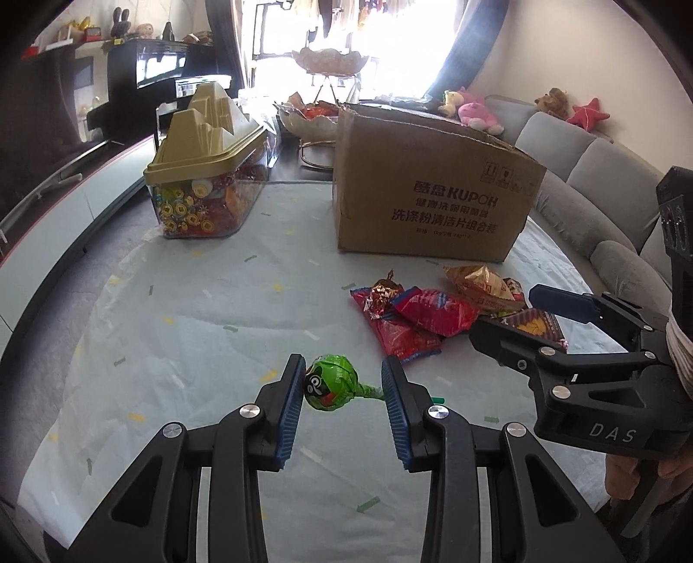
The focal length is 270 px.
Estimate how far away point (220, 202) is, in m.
0.28
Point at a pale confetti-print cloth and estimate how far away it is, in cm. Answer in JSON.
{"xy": [195, 311], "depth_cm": 21.8}
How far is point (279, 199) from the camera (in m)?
0.38
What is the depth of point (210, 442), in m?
0.06
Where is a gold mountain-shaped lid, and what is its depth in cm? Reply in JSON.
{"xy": [193, 146], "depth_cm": 22.5}
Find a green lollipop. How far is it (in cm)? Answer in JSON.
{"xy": [331, 381], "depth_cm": 10.1}
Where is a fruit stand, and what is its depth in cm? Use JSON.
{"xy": [326, 65], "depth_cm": 43.8}
